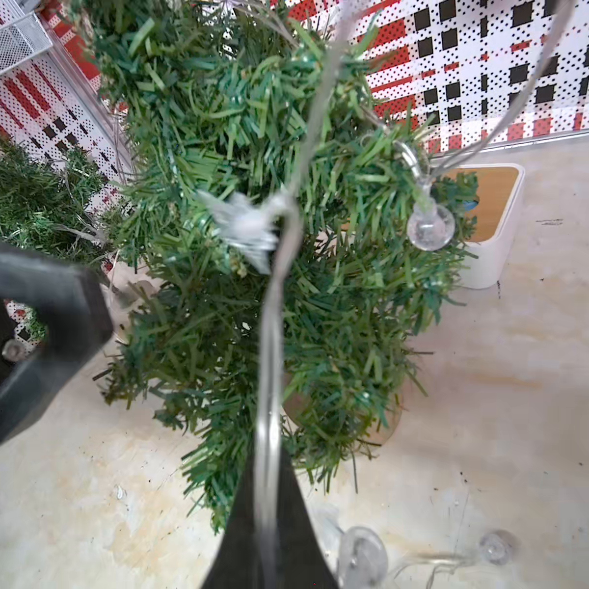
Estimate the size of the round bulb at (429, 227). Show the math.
Actual size ≈ 1.9 cm
Opposite edges: (407, 227), (454, 227)
Apparent size = 454 − 407 = 47 px
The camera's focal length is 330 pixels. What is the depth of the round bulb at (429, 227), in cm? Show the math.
Distance = focal length × actual size / apparent size = 330 × 1.9 / 47 = 13.3 cm
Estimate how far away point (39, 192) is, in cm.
40.1
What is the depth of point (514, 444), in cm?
25.6
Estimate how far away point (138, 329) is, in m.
0.133
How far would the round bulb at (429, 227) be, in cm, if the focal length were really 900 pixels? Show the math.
Distance = focal length × actual size / apparent size = 900 × 1.9 / 47 = 36.4 cm
